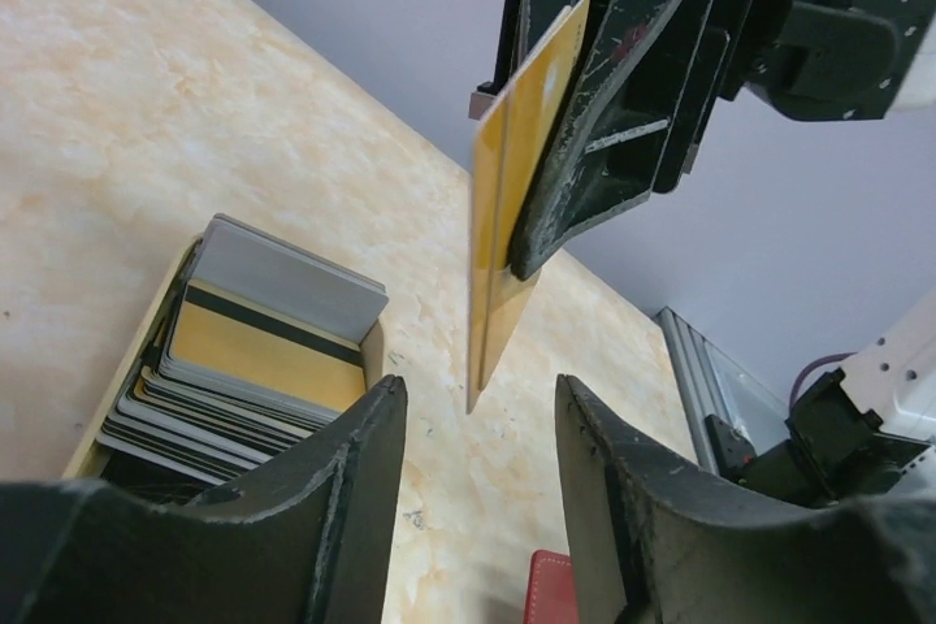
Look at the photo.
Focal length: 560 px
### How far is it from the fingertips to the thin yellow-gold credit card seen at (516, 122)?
6.7 centimetres away.

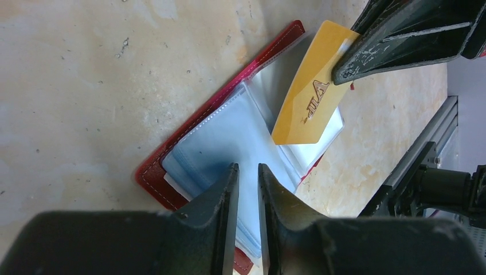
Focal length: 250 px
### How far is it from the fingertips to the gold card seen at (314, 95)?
6.9 centimetres away.

